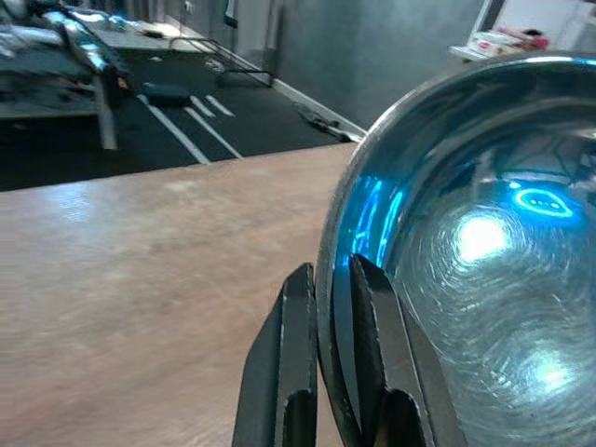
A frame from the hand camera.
**Question:** Estimate the real-world distance between the spot at (169,324) and the spot at (329,376). Measure in metres.
**Answer:** around 0.195 m

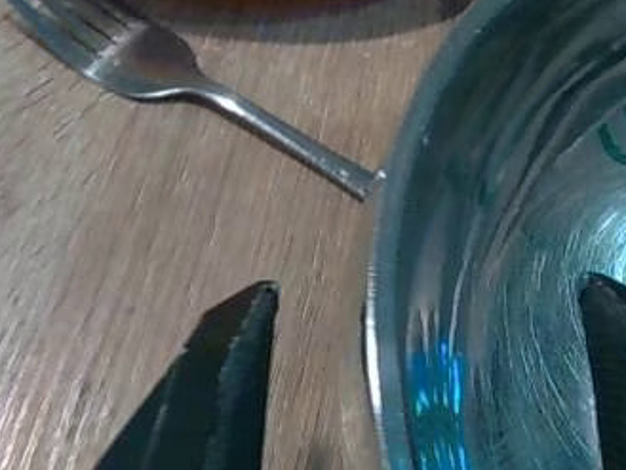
**Question:** Estimate the real-world distance between the spot at (552,139) and the spot at (58,137). Measure in metres.
**Answer:** around 0.104 m

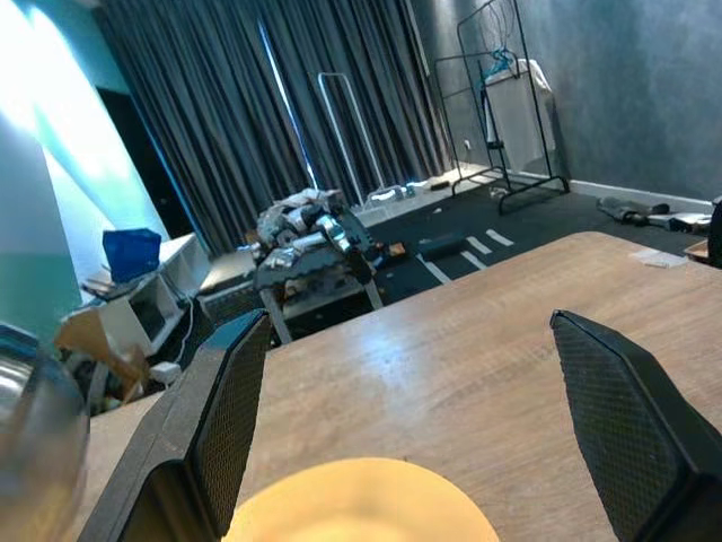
**Question:** Estimate the real-world distance between the spot at (562,331) and the spot at (348,326). Measure in metres.
**Answer:** around 0.473 m

